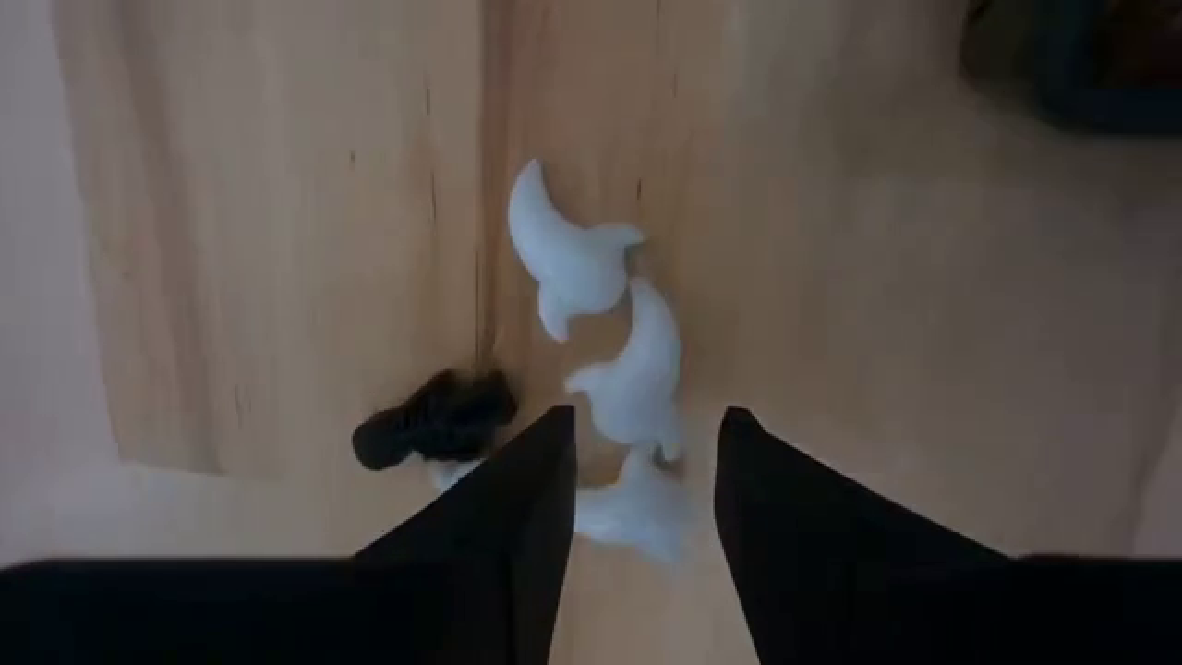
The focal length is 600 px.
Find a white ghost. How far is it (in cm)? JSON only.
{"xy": [573, 255], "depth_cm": 11.2}
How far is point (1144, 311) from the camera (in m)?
0.105
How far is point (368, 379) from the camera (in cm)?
12.7
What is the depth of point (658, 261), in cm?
11.3
